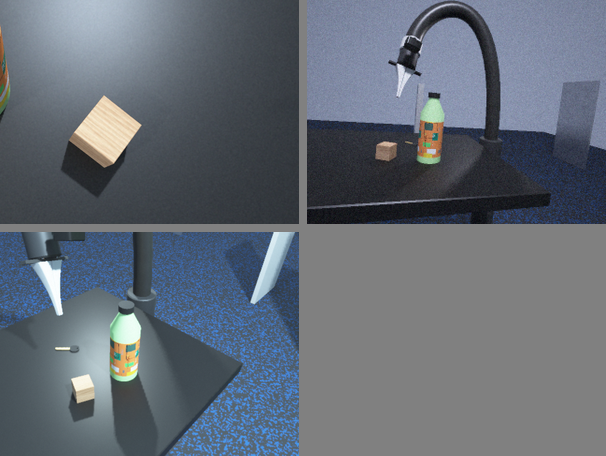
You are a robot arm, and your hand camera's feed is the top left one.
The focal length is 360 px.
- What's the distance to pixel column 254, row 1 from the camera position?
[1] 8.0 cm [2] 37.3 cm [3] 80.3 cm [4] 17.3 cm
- 2
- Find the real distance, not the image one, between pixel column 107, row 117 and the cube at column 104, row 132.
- 1.1 cm
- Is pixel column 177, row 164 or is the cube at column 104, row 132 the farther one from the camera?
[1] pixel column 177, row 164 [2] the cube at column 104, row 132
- 1
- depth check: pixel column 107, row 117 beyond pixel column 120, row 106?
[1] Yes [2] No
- 2
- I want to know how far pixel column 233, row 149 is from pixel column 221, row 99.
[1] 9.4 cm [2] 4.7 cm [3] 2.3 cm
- 2
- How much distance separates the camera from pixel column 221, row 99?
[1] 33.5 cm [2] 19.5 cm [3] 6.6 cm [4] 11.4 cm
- 1
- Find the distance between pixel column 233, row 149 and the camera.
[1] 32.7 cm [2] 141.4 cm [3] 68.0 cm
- 1
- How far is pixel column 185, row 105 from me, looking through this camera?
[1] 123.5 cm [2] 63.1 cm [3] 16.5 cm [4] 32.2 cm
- 4
